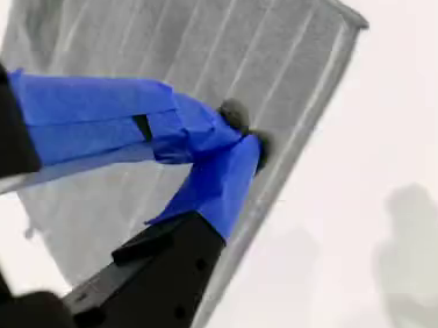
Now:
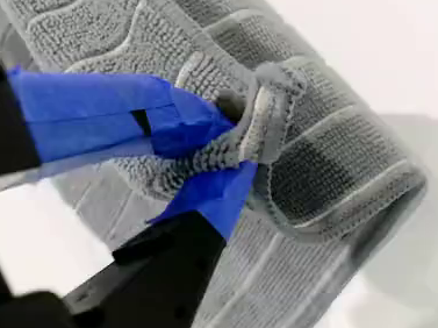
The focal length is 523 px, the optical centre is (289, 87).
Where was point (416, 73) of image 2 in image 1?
out of view
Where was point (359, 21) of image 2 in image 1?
out of view
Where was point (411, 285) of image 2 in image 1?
out of view
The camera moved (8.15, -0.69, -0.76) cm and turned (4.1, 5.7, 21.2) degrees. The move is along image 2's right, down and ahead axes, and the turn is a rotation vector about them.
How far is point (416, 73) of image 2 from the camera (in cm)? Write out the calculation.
Match in image 1: out of view, so can't triangulate
Depth ~ 18.2 cm
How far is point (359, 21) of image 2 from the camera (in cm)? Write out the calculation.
Match in image 1: out of view, so can't triangulate
Depth ~ 19.1 cm
